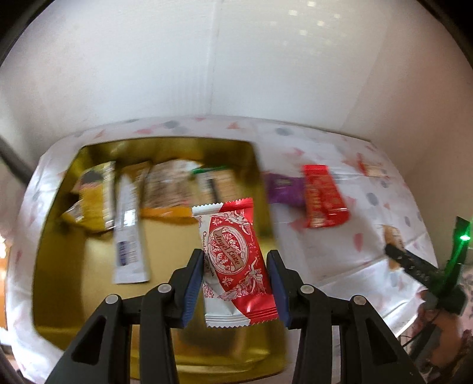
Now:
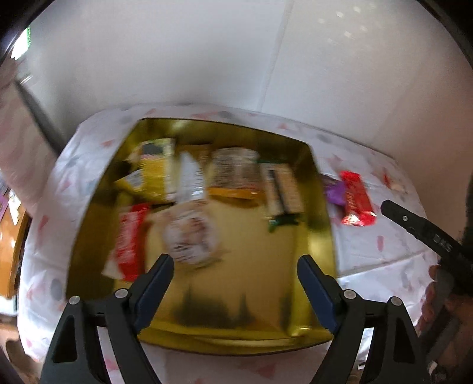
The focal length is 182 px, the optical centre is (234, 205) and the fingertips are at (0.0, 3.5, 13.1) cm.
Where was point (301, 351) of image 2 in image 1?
[260, 377]
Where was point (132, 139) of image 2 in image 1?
[77, 168]
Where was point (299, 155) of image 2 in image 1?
[247, 156]
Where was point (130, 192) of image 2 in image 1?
[74, 224]
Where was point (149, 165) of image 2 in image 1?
[87, 195]
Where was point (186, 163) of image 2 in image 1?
[124, 186]
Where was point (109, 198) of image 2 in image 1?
[61, 231]
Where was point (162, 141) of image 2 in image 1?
[103, 166]
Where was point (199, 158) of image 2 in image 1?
[135, 178]
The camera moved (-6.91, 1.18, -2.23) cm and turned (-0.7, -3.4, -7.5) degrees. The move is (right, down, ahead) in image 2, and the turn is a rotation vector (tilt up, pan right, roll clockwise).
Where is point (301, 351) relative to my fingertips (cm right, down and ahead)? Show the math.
In image 1: (260, 377)
Lens distortion: too large to triangulate
Depth: about 15.6 cm
Right of the camera: about 8.1 cm
Down from the camera: about 17.9 cm
Offset = (right, down, depth) - fingertips = (8.1, 17.9, 15.6) - (0.0, 3.5, 13.1) = (8.1, 14.4, 2.5) cm
Between the fingers? no
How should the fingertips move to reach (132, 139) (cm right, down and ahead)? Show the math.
In image 1: (77, 168)
Lens distortion: too large to triangulate
Depth: about 23.1 cm
Right of the camera: about -15.5 cm
Down from the camera: about -10.0 cm
Offset = (right, down, depth) - fingertips = (-15.5, -10.0, 23.1) - (0.0, 3.5, 13.1) = (-15.5, -13.5, 10.0) cm
Between the fingers? no
